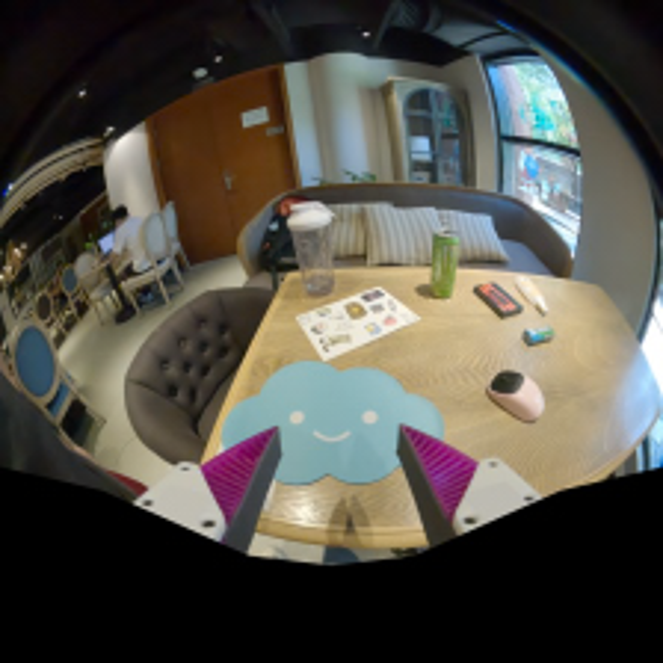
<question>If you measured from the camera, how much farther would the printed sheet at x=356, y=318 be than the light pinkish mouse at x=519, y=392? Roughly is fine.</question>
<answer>Roughly 0.23 m.</answer>
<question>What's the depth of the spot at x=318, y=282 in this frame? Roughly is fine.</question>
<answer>Roughly 0.59 m.</answer>
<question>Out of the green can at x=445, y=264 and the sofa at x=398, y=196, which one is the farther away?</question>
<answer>The sofa.</answer>
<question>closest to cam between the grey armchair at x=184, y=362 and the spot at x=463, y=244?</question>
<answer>The grey armchair at x=184, y=362.</answer>
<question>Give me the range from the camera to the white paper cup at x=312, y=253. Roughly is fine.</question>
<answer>Roughly 0.54 m.</answer>
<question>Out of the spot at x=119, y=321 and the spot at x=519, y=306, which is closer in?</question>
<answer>The spot at x=519, y=306.</answer>
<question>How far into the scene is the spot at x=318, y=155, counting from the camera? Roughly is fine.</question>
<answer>Roughly 2.36 m.</answer>
